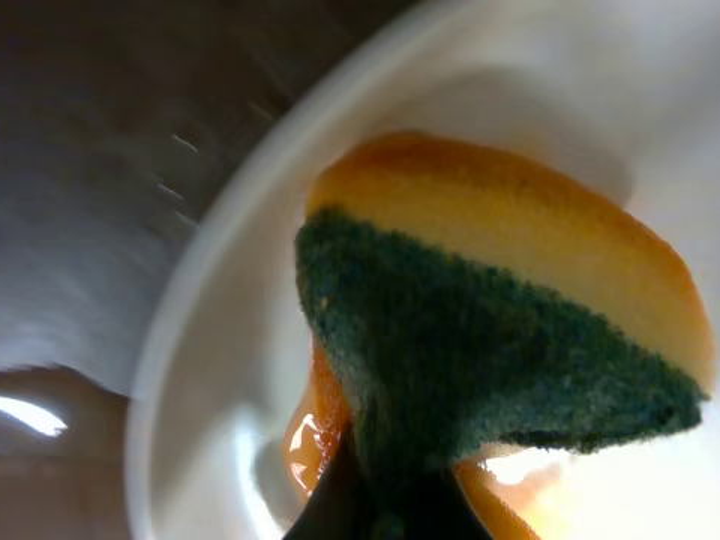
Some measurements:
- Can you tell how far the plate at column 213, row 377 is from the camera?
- 9.3 centimetres.
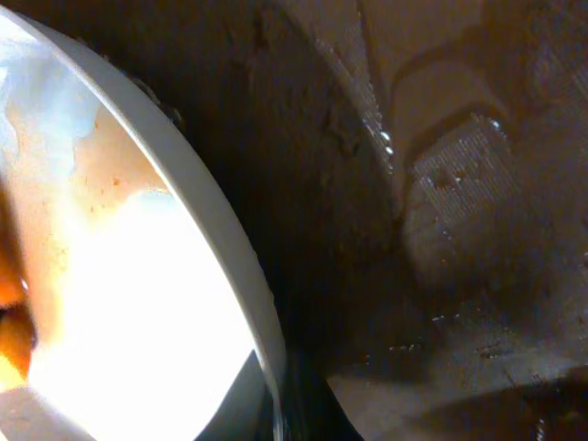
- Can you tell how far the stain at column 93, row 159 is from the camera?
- 10.7 centimetres.
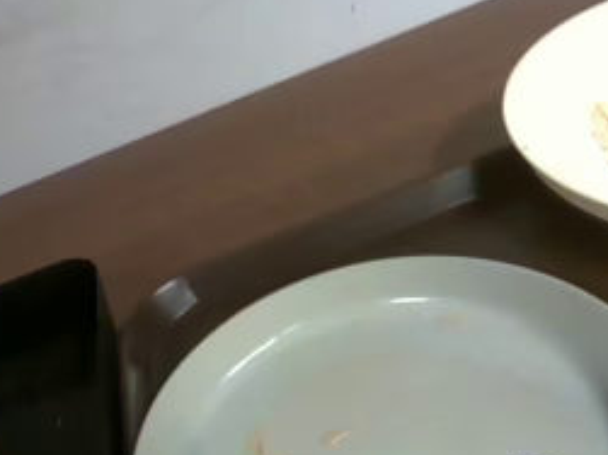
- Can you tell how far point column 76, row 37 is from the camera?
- 57.3 centimetres.
